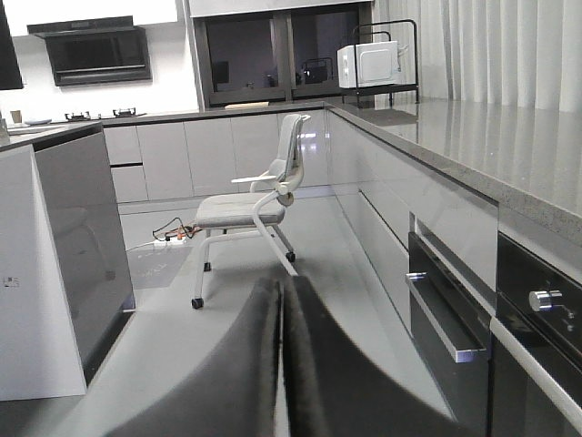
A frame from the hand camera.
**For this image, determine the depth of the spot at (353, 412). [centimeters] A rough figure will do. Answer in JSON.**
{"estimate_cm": 6}

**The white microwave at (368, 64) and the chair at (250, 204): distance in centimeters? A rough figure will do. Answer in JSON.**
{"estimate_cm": 112}

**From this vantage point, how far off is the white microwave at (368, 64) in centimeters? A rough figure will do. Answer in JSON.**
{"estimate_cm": 265}

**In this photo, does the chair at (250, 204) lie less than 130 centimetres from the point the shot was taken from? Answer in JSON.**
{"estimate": false}

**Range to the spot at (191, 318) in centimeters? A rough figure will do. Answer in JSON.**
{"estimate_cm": 208}

